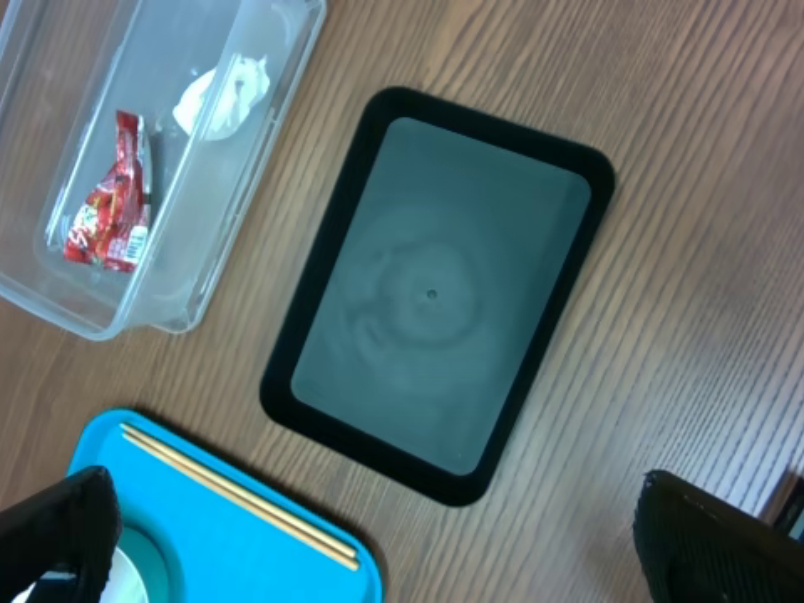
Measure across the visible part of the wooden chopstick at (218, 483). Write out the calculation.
Physical size ≈ 24.1 cm
Opposite edges: (124, 431), (359, 562)
Size in pixels = √((359 − 124)² + (562 − 431)²) = 269 px
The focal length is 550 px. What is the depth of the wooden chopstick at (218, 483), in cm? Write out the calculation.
Distance from the camera = focal length × physical size ÷ size in pixels = 550 × 24.1 ÷ 269 = 49.3 cm
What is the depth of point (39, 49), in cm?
41.8
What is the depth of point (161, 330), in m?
0.489
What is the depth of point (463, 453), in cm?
42.5
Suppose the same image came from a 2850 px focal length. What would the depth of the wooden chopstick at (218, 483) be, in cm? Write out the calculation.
Distance from the camera = focal length × physical size ÷ size in pixels = 2850 × 24.1 ÷ 269 = 255.3 cm
